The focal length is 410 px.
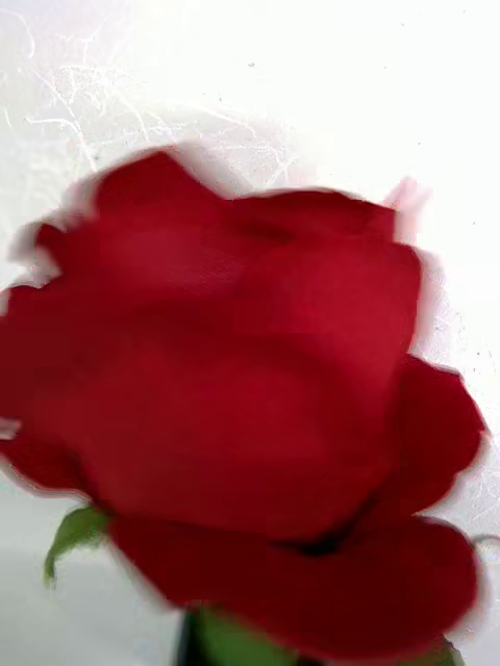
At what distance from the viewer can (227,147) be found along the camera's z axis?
11.1 cm

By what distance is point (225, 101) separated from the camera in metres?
0.11

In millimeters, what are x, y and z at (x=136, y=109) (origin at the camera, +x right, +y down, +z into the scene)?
(-30, -63, 114)

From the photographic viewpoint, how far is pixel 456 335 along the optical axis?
0.11 metres

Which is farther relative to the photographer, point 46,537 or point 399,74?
point 46,537

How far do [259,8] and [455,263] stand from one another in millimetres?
85

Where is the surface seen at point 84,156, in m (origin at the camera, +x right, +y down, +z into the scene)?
(-0.046, -0.051, 0.116)

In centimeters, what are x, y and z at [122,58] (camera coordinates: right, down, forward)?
(-3.4, -7.7, 11.3)

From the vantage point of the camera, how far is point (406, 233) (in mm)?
106

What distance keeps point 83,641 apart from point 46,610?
15 millimetres

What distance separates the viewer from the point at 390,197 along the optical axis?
0.11 meters

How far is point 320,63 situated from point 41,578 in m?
0.17

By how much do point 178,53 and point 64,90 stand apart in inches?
1.36

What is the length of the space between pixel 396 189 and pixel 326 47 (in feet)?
0.14

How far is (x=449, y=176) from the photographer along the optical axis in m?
0.10

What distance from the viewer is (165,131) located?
113 mm

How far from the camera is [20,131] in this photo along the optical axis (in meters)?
0.12

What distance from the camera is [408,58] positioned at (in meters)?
0.10
